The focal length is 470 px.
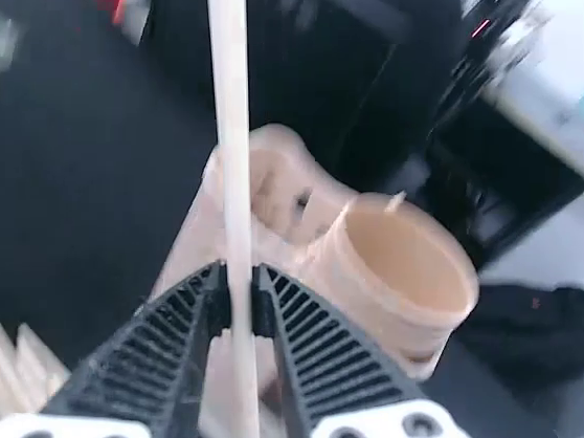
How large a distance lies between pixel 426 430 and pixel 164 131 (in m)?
0.471

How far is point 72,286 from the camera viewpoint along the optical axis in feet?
1.093

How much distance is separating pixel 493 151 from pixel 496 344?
0.521 meters

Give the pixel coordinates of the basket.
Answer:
[272, 196]

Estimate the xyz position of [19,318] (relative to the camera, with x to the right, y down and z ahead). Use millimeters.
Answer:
(-174, 63, 301)

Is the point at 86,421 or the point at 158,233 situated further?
the point at 158,233

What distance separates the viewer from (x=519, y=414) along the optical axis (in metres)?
0.459

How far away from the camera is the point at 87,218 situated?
379 millimetres

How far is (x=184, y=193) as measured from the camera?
45.3 cm

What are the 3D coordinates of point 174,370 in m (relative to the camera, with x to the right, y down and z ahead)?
(-0.023, 0.029, 0.091)

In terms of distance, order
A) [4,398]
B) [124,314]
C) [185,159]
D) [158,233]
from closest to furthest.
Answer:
[4,398] → [124,314] → [158,233] → [185,159]

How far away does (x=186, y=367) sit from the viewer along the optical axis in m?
0.093

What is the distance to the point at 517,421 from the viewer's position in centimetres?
45.1

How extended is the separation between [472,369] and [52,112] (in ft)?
1.552

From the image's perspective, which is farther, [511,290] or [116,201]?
[511,290]

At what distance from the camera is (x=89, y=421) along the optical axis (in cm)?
7.5

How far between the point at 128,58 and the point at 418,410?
1.919 ft

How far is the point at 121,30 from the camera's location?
0.611 m
